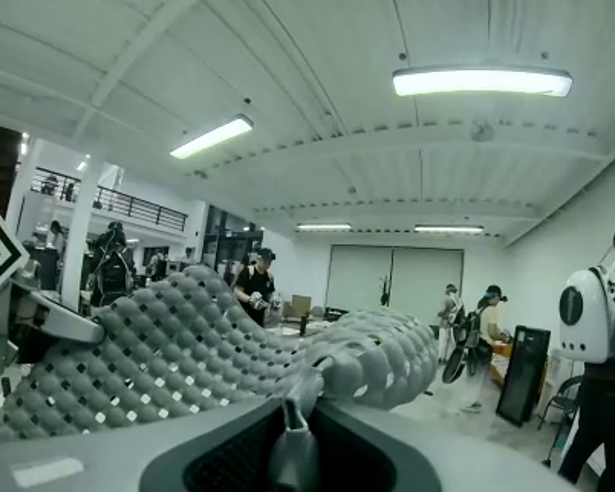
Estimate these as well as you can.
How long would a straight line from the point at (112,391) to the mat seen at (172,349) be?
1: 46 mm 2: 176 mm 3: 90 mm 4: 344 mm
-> 3
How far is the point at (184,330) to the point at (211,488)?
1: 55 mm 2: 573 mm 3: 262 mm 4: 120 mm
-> 3
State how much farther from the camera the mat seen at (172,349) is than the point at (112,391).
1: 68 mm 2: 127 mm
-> 1
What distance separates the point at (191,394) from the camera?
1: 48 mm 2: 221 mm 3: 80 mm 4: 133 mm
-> 2
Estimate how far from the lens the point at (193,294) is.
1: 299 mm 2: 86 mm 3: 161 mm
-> 1
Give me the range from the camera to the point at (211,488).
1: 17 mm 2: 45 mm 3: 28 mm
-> 2
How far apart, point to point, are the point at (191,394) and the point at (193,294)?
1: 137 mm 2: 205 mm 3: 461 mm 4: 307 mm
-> 1
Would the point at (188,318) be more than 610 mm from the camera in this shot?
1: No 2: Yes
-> 1
